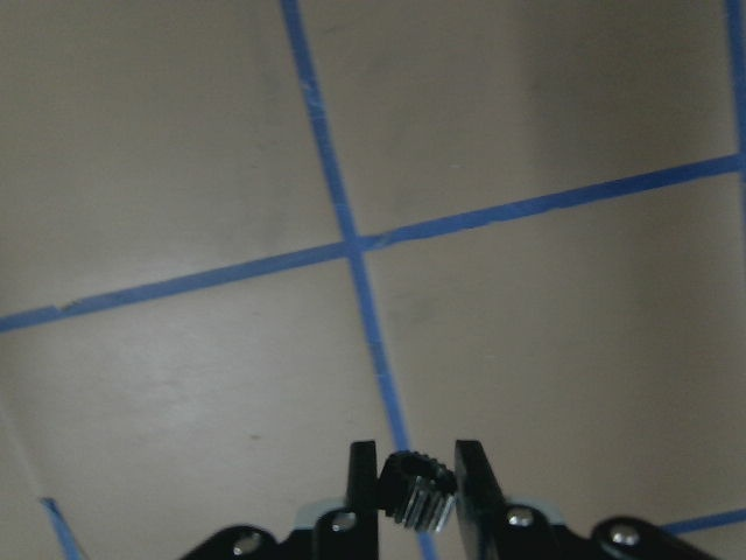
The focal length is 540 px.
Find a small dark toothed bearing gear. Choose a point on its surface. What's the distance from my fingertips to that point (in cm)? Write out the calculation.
Where the fingertips would meet: pixel (416, 479), depth ≈ 16.0 cm
Small dark toothed bearing gear: pixel (415, 484), depth ≈ 14.9 cm
Forward = object depth - fingertip depth = 14.9 - 16.0 = -1.1 cm
Right of the fingertips ≈ -0.1 cm
Down from the fingertips ≈ -0.2 cm
Straight-line distance = √(forward² + right² + down²) = √((-1.1)² + (-0.1)² + (-0.2)²) = 1.1 cm
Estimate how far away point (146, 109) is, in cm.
30.3
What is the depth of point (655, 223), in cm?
31.5
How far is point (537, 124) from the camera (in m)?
0.303
